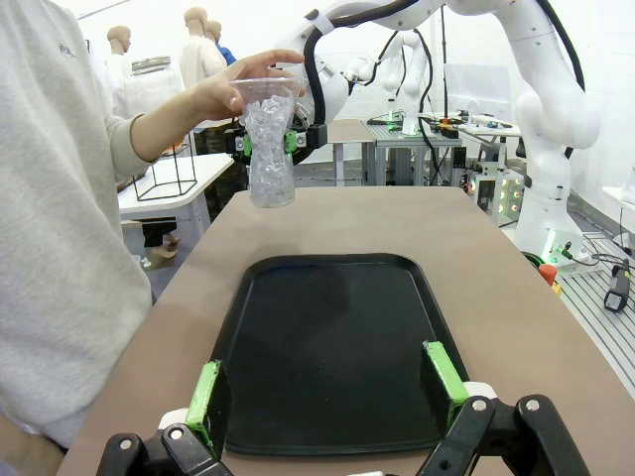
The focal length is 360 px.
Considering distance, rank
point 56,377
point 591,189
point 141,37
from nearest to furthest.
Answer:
point 56,377 < point 591,189 < point 141,37

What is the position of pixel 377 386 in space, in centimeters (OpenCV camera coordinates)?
(5.3, 13.1, 34.6)

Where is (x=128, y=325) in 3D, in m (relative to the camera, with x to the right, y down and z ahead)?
(-0.256, 0.089, 0.414)

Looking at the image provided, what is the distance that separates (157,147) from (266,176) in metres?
0.190

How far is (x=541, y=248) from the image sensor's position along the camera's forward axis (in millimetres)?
735

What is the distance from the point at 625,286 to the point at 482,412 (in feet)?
2.481

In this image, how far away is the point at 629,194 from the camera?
83.9 cm

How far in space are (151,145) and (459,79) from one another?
2466 millimetres

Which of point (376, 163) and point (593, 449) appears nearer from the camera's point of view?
point (593, 449)

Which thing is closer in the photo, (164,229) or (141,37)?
(164,229)

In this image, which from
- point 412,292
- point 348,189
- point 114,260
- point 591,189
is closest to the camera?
point 114,260

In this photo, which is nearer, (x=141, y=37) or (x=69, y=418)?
(x=69, y=418)

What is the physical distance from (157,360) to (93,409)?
99mm

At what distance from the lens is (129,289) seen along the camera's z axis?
0.434 m

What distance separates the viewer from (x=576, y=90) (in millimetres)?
530

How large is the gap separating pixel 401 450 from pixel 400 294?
241mm

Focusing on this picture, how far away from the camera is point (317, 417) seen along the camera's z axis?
12.37 inches

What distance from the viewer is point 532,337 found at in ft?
1.272

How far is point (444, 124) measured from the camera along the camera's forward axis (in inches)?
95.87

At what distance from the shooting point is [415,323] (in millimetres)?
428

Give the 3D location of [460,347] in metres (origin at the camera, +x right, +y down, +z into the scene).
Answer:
(0.158, 0.105, 0.387)

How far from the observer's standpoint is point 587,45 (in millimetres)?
2153

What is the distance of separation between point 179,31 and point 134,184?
3.245 m
